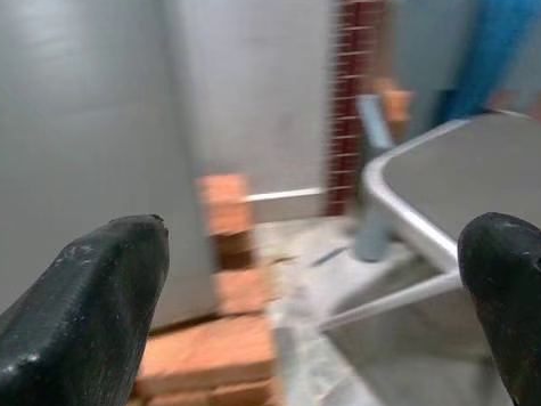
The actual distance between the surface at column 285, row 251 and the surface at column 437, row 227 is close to 56 cm.
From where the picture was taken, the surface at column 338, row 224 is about 119 cm away.
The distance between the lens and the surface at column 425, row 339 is 92 cm.
